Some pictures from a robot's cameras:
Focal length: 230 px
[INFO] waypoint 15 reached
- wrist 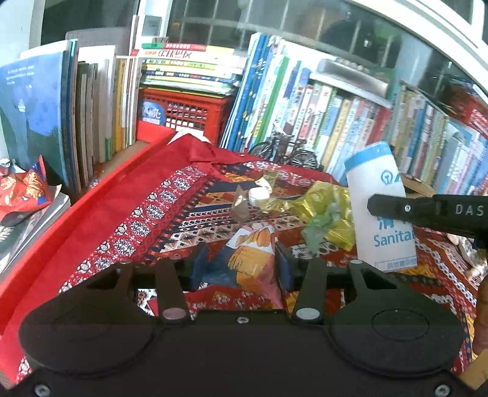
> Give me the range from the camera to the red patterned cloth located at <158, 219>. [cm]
32.1 centimeters.
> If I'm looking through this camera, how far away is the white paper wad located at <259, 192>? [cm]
40.2 centimeters.
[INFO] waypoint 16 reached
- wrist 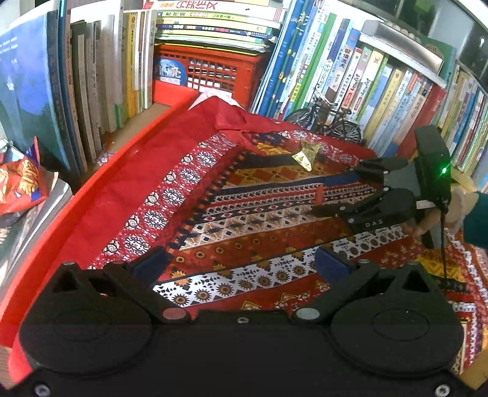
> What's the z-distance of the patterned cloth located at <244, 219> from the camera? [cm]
28.4 centimeters.
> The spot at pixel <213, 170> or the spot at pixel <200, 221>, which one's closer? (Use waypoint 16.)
The spot at pixel <200, 221>.
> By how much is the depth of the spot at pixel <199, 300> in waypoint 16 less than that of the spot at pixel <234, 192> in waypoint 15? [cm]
21.1 centimeters.
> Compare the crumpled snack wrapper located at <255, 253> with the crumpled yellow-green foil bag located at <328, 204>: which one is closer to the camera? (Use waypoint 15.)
The crumpled snack wrapper.
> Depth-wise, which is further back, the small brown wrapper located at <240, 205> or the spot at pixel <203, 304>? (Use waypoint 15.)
The small brown wrapper located at <240, 205>.
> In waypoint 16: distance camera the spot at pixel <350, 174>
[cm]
38.9 centimeters.
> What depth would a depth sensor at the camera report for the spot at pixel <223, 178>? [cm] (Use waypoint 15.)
44.3 centimeters.
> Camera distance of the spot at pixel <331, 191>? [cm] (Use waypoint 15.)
42.3 centimeters.
